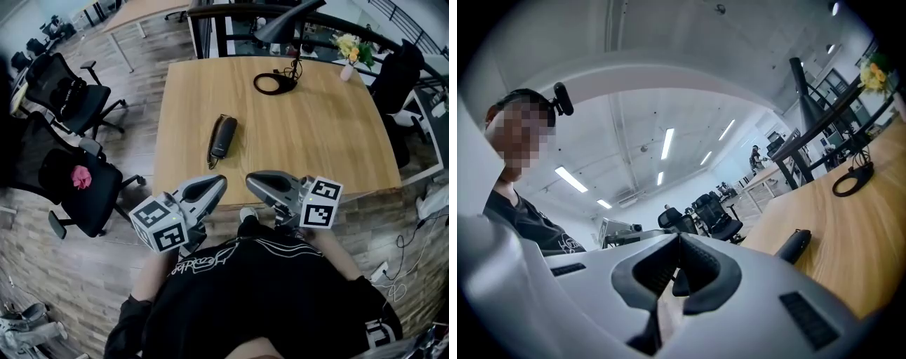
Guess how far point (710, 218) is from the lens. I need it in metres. 1.84 m
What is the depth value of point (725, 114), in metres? 4.40 m
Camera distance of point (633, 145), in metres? 3.20 m
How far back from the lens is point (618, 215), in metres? 4.60 m
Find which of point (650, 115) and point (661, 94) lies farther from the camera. point (650, 115)
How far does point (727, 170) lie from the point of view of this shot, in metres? 5.76 m
